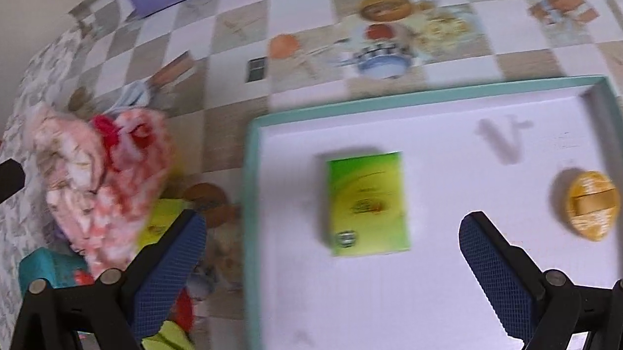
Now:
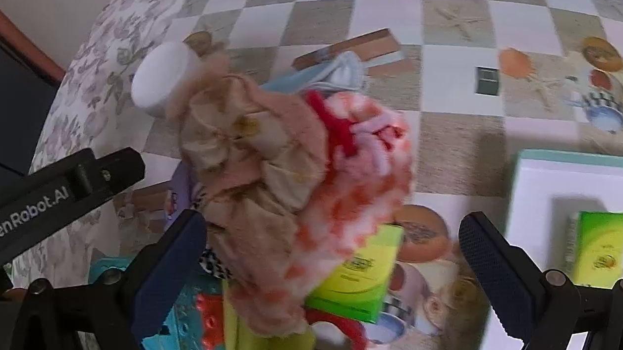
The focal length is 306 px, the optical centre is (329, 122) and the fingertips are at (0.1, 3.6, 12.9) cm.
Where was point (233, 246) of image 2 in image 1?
[65, 225]
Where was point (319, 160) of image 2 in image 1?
[93, 156]
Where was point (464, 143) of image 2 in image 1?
[235, 126]
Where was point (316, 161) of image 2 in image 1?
[93, 158]
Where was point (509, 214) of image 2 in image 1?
[248, 174]
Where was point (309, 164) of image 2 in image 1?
[90, 160]
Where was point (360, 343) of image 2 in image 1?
[186, 301]
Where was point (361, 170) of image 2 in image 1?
[122, 159]
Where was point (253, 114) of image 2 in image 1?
[58, 135]
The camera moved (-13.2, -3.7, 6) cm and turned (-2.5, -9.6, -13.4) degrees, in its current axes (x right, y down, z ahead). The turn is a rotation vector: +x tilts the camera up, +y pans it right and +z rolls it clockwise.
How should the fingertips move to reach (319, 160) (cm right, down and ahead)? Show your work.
Match in image 1: (93, 156)
Lens distortion: too large to triangulate
Estimated depth ≈ 13.2 cm
Right of the camera = (x - centre x) × depth / focal length = (319 - 329) × 13.2 / 306 = -0.4 cm
Down from the camera = (y - centre y) × depth / focal length = (160 - 122) × 13.2 / 306 = 1.6 cm
Offset = (right, down, depth) - fingertips = (-0.4, 1.6, 13.2) - (0.1, 3.6, 12.9) = (-0.5, -2.0, 0.3) cm
Is that point where the fingertips would close? no
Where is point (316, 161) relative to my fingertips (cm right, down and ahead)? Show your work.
Match in image 1: (93, 158)
Lens distortion: too large to triangulate
Estimated depth ≈ 13.2 cm
Right of the camera = (x - centre x) × depth / focal length = (316 - 329) × 13.2 / 306 = -0.6 cm
Down from the camera = (y - centre y) × depth / focal length = (161 - 122) × 13.2 / 306 = 1.7 cm
Offset = (right, down, depth) - fingertips = (-0.6, 1.7, 13.2) - (0.1, 3.6, 12.9) = (-0.7, -1.9, 0.3) cm
Is that point where the fingertips would close? no
